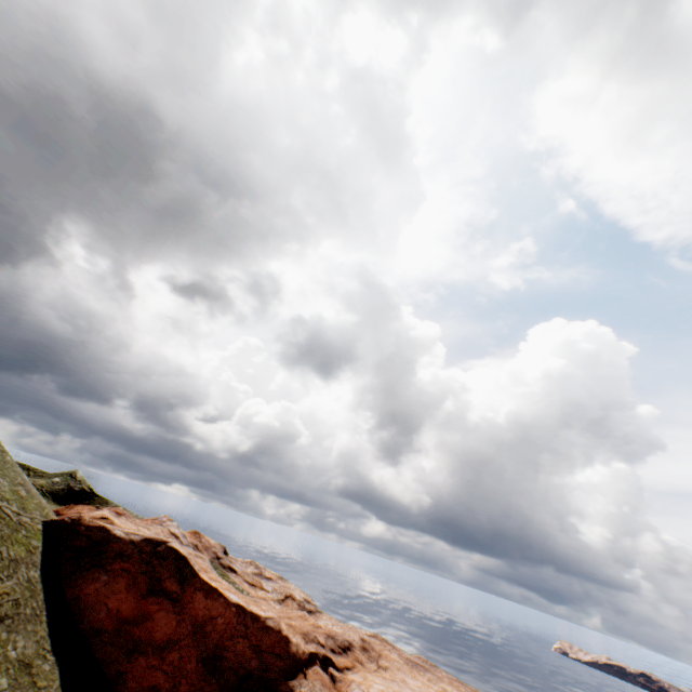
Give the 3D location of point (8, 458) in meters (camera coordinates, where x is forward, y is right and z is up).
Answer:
(28.58, -27.91, -9.33)

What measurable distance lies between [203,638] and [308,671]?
11.2 metres

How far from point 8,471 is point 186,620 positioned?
60.4ft

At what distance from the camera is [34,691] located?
61.6 ft

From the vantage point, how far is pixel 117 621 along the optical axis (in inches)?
982

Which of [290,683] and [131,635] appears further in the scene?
[290,683]

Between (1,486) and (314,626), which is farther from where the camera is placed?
(314,626)

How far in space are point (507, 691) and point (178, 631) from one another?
297 ft

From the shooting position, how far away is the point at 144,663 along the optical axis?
79.2 ft

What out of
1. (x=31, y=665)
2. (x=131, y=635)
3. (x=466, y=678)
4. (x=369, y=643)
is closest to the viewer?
(x=31, y=665)

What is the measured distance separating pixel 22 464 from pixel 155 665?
3848 centimetres

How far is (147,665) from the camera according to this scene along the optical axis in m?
24.1

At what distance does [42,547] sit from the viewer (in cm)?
2545

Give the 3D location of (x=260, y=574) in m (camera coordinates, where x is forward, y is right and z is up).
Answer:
(48.28, -11.99, -31.91)

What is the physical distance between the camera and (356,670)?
3478cm

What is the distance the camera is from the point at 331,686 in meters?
31.5

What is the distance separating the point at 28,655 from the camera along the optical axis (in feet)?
65.2

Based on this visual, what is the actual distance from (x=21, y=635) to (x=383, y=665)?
115 ft

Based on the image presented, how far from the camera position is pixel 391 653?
137 feet

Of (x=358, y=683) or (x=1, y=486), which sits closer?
(x=1, y=486)

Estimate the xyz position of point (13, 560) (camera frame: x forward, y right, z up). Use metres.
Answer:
(22.67, -21.79, -14.06)

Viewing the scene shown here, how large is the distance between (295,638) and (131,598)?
1590 cm

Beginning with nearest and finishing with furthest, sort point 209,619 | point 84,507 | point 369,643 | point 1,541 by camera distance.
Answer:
point 1,541, point 209,619, point 84,507, point 369,643
